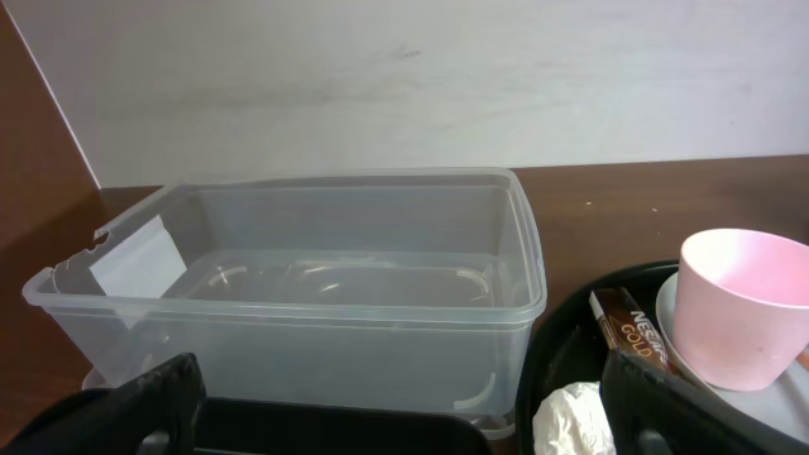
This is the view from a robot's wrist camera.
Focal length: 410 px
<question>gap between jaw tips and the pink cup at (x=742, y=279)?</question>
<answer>Approximately 28.2 centimetres</answer>
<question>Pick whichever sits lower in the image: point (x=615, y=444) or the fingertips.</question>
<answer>Point (x=615, y=444)</answer>
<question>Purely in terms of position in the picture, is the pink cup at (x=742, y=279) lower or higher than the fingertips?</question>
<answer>Higher</answer>
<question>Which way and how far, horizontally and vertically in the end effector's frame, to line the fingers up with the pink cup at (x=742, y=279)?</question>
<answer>Right 22.3 centimetres / down 7.6 centimetres</answer>
